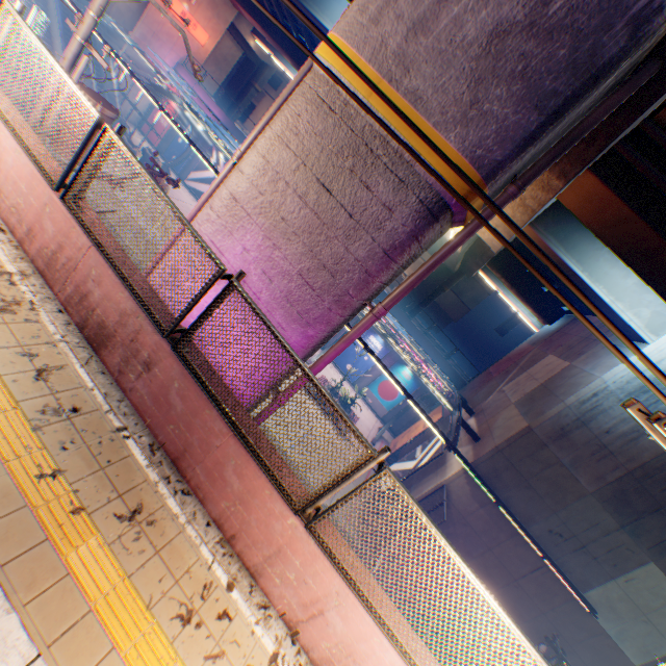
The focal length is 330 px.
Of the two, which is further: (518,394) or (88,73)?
(88,73)

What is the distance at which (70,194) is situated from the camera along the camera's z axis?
4.27 m

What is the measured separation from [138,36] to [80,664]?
1512 inches

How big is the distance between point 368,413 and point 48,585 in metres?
24.7

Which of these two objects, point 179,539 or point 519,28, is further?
point 519,28

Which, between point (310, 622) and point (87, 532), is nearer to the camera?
point (87, 532)

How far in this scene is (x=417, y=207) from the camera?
15.0ft

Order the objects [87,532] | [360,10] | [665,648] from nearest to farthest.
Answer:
[87,532] → [360,10] → [665,648]

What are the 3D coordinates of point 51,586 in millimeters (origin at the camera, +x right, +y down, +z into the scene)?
(-2260, 2035, 2674)

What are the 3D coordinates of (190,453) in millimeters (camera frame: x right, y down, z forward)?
(-1723, 1458, 4039)

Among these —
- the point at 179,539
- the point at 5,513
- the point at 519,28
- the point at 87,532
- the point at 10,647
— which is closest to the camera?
the point at 10,647

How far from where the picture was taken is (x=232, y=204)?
5.46m

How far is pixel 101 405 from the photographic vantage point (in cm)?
401

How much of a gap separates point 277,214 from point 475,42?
336 centimetres

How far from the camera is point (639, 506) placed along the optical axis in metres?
12.1

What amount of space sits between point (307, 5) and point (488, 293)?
36.4 metres

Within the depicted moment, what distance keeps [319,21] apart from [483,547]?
2330cm

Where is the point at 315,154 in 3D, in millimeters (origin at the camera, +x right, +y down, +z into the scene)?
(-255, -2655, 4953)

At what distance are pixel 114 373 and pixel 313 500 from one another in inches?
119

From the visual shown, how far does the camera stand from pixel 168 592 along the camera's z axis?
3.22 meters

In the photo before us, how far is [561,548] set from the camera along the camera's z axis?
1295cm

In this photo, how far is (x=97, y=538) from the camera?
3.10 meters

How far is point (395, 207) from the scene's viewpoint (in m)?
4.66
